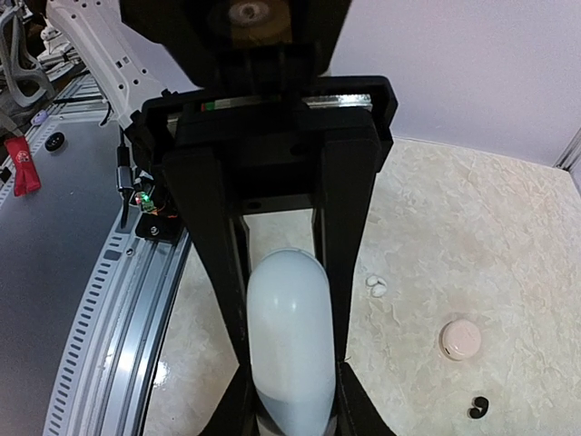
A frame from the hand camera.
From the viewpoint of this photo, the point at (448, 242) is 39.1cm away.
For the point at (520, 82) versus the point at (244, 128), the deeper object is the point at (520, 82).
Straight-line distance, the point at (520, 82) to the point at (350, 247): 56.0cm.
